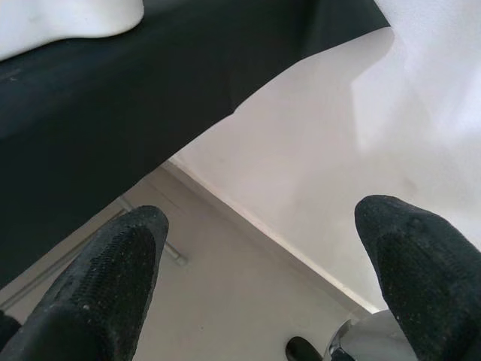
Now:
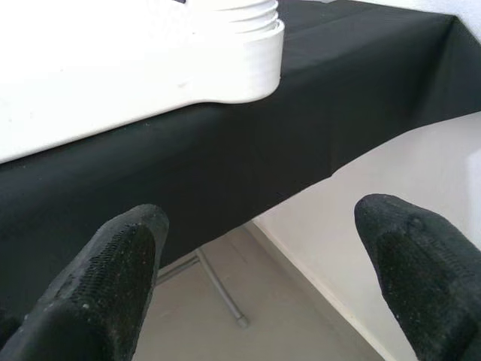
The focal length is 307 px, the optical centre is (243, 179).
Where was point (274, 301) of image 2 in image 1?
[207, 236]
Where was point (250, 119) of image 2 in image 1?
[126, 55]
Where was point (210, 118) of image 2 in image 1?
[78, 56]
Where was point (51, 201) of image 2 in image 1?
out of view
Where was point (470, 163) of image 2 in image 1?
[351, 82]
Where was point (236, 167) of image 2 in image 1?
[122, 107]
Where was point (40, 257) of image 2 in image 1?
out of view
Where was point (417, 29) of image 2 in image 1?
out of view
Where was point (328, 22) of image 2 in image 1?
out of view
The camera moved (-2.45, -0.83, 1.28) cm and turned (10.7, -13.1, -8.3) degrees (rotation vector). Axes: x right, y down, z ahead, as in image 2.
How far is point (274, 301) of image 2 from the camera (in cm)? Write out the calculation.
In image 1: (207, 236)
Lens distortion: small
With the camera's turn undone = (207, 236) rotated by (-10.7, 13.1, 8.3) degrees = (265, 297)
Shift in x = 265 - 274 = -9 px, too small to triangulate
Depth by eye ≈ 86.3 cm
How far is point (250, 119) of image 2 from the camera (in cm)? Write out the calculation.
In image 1: (126, 55)
Lens distortion: small
With the camera's turn undone = (126, 55) rotated by (-10.7, 13.1, 8.3) degrees = (218, 113)
Shift in x = 218 - 250 = -32 px
Pixels from centre = 218 - 243 = -25 px
Depth = (focal length · move right - pixels from centre · move ahead) / shift = (307 · (-2.45) - (-25) · 1.28) / (-32) = (-752.15 - (-32)) / (-32) = -720.15 / (-32) = 22.5 cm
